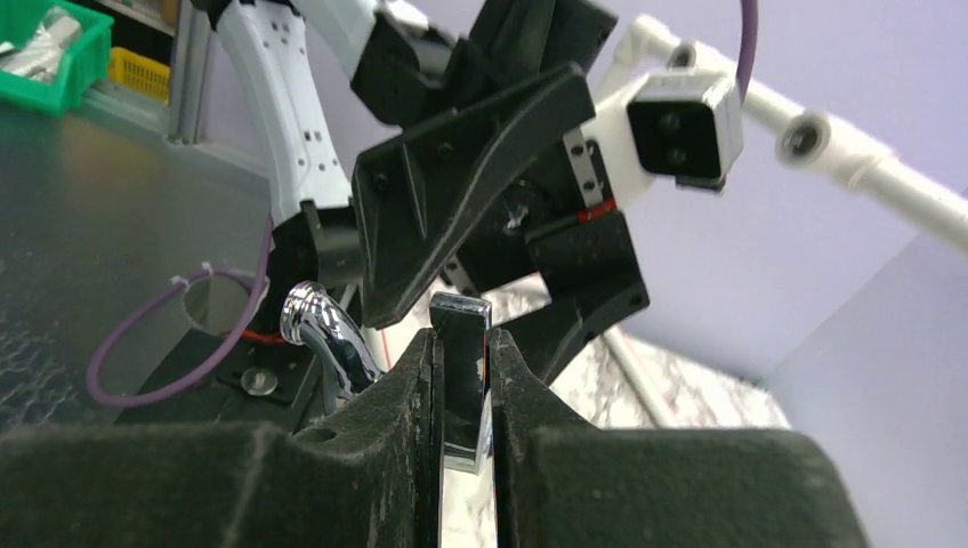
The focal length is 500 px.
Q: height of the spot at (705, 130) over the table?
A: 36.4 centimetres.
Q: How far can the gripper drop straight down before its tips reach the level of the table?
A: 29.3 centimetres.
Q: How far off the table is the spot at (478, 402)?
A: 29.1 centimetres.
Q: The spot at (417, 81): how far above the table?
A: 30.2 centimetres.
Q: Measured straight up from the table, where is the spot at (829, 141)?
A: 38.3 centimetres.
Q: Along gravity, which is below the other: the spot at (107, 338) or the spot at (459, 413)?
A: The spot at (107, 338).
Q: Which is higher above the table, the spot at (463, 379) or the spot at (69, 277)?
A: The spot at (463, 379).
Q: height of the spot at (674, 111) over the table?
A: 36.4 centimetres.
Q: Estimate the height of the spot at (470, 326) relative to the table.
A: 30.9 centimetres.
